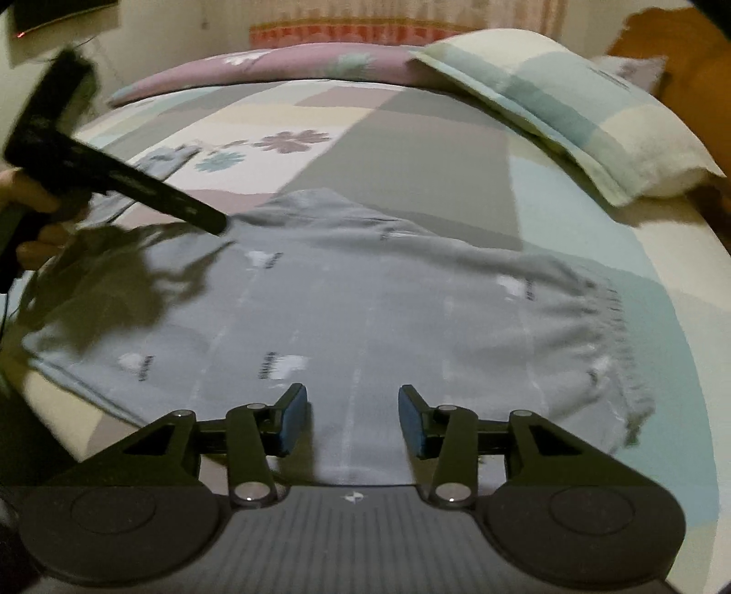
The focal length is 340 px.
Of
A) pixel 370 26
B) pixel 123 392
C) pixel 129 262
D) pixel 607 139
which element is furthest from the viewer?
pixel 370 26

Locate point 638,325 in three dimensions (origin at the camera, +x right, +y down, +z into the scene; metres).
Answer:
(0.229, 0.009, 0.208)

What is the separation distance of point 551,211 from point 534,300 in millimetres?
170

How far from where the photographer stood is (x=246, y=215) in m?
0.279

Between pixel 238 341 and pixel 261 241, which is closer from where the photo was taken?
pixel 238 341

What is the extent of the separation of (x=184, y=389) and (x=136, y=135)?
0.702 m

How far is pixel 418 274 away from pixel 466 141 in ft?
1.109

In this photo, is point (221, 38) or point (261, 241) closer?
point (261, 241)

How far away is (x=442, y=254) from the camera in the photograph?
24.9 cm

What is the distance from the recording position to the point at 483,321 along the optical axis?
20.9cm

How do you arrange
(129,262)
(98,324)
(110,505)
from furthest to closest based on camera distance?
(129,262)
(98,324)
(110,505)

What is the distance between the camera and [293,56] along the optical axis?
78.9cm

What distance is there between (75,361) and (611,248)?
19.46 inches

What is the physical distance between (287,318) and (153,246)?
0.551 feet

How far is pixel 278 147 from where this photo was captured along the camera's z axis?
1.401 ft

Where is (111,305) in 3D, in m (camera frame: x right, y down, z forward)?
(-0.197, -0.007, 0.221)

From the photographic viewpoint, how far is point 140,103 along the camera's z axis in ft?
2.848

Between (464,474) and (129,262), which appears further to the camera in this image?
(129,262)

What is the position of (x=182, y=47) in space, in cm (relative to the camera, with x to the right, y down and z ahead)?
(-128.7, -195.1, 165.9)

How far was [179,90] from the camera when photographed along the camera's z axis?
3.007 feet

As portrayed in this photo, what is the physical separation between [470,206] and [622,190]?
0.747 ft

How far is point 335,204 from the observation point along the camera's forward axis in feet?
0.918

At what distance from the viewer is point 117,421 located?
0.533ft
